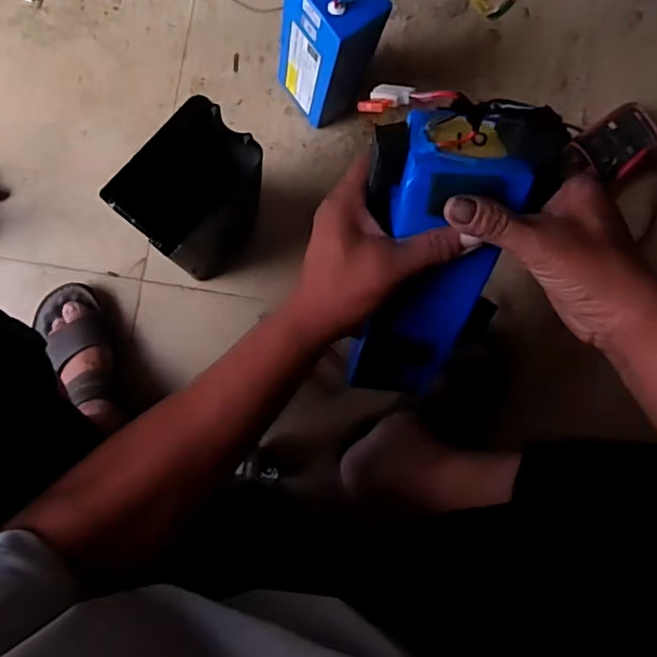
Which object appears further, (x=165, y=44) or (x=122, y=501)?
(x=165, y=44)

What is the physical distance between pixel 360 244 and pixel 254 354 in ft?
0.35

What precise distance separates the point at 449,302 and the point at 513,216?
11.3cm

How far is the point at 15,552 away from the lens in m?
0.31

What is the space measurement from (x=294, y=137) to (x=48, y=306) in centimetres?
41.8

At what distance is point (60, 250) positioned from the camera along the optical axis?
77.8 cm

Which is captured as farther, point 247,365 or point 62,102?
point 62,102

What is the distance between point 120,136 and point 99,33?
16.4 cm

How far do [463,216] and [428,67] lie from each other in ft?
1.95

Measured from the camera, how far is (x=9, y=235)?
769 millimetres

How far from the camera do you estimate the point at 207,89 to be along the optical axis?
798mm

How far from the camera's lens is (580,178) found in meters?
0.39

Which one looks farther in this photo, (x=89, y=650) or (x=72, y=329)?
(x=72, y=329)

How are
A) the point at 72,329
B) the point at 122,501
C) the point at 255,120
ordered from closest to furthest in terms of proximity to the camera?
1. the point at 122,501
2. the point at 72,329
3. the point at 255,120

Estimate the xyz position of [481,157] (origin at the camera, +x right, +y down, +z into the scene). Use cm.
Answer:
(9.7, -11.2, 37.4)

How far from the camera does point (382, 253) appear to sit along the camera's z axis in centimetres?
39.7

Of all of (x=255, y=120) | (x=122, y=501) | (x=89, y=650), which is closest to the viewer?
(x=89, y=650)

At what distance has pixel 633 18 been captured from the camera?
889 mm

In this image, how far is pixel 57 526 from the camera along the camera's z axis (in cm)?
33.6

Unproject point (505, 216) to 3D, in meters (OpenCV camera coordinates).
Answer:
(0.107, -0.071, 0.363)

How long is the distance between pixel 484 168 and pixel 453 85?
559mm

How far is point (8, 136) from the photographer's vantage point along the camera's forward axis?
30.02 inches

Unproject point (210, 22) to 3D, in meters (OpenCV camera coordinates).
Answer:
(-0.177, -0.459, 0.807)
